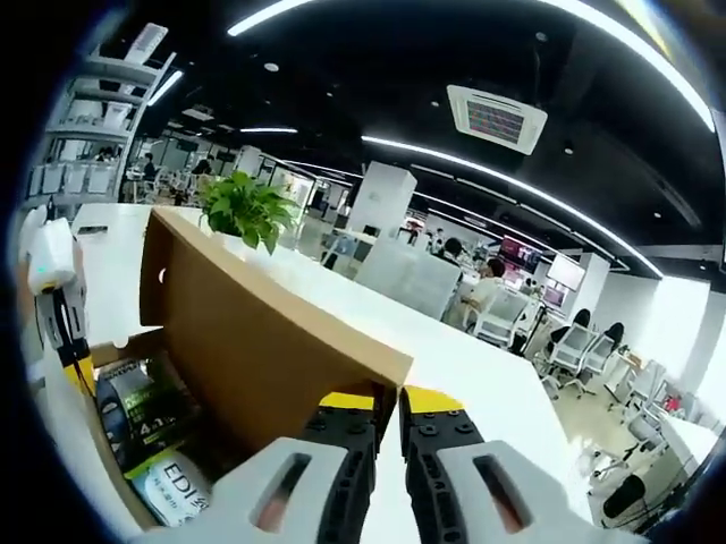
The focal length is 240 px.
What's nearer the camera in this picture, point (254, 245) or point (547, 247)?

point (254, 245)

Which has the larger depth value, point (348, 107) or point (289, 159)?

point (289, 159)

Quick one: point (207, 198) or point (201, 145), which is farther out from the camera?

point (201, 145)

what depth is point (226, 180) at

0.58 meters

